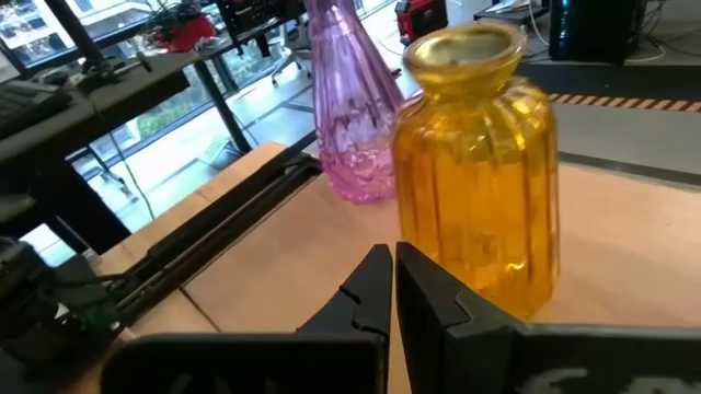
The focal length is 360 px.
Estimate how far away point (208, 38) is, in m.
2.171
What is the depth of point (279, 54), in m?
3.483
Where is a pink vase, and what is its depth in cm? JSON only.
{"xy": [358, 99], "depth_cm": 19.8}
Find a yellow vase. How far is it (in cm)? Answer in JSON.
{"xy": [475, 143], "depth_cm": 10.8}
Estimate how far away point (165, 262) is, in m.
0.464
